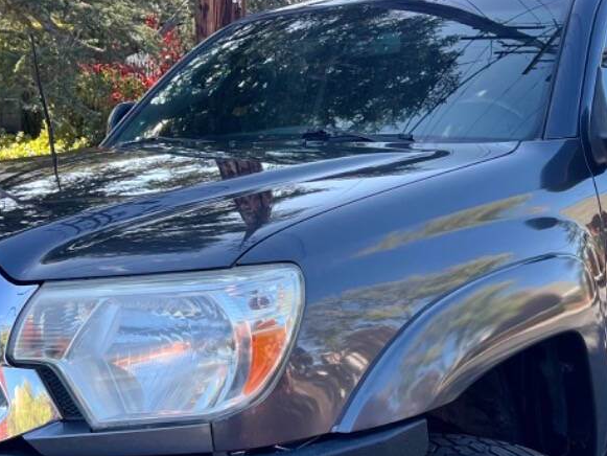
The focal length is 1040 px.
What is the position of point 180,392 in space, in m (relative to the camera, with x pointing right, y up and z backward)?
(-0.20, -0.27, -1.71)

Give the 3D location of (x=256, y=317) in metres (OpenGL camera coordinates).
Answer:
(-0.08, -0.15, -1.75)

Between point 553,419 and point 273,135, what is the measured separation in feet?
3.79

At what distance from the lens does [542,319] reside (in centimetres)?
227

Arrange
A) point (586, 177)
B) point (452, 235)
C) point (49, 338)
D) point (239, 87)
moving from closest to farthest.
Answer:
point (49, 338) < point (452, 235) < point (586, 177) < point (239, 87)

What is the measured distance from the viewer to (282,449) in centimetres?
174

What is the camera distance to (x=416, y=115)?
9.47 feet

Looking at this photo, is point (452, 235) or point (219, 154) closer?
point (452, 235)

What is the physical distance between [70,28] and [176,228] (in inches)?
429

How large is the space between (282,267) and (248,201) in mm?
325

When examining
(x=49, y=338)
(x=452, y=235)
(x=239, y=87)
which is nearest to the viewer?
(x=49, y=338)

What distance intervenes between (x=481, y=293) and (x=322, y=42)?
1.48 m

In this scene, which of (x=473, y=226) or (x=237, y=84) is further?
(x=237, y=84)

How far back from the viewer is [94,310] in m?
1.74

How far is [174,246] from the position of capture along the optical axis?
71.7 inches

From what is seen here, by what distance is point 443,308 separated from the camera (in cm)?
202

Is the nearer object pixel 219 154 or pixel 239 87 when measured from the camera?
pixel 219 154

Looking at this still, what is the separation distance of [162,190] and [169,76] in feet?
5.74

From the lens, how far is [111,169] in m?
2.66

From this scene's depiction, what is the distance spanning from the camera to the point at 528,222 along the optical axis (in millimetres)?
2339

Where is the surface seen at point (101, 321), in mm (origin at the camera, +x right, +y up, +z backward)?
(-336, -156, -1733)

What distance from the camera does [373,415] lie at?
183cm

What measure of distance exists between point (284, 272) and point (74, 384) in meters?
0.40
